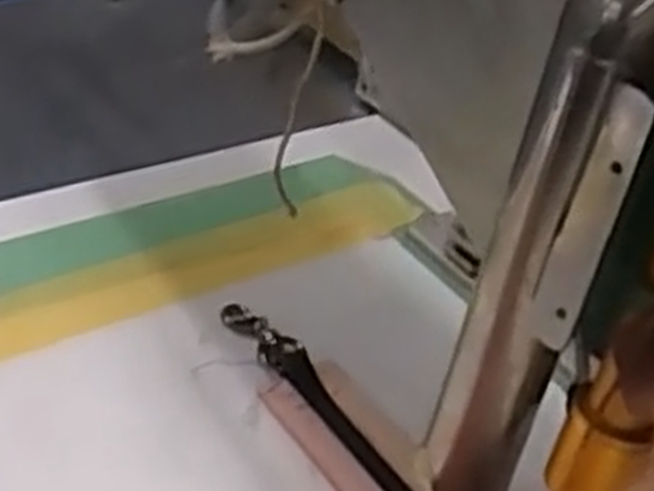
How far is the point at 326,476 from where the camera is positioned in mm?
478

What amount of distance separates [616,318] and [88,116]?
472 millimetres

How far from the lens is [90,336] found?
511mm

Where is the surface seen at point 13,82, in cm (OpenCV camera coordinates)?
(-20.8, -10.8, 71.2)

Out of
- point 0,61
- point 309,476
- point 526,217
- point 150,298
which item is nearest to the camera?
point 526,217

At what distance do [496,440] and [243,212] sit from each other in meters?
0.264

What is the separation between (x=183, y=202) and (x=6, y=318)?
0.142 metres

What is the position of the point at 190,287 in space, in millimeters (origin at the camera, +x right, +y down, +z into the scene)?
(-69, 21, 559)

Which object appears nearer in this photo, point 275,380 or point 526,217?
point 526,217

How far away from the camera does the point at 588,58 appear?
31.0cm

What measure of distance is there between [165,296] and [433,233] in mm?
160

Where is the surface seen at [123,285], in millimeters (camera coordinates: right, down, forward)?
(-100, 20, 538)

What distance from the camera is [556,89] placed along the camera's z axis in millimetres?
318

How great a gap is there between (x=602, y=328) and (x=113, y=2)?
1.803ft

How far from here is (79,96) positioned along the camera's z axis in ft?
2.387

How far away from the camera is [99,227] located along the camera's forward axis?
584 millimetres

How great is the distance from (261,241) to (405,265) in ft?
0.255

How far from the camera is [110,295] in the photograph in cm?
53.2

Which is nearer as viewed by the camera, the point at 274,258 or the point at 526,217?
the point at 526,217

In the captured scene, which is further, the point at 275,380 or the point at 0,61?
the point at 0,61

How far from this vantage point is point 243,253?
1.912 feet

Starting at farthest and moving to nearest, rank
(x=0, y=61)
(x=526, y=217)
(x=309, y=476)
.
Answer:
1. (x=0, y=61)
2. (x=309, y=476)
3. (x=526, y=217)

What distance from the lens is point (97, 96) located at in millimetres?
725
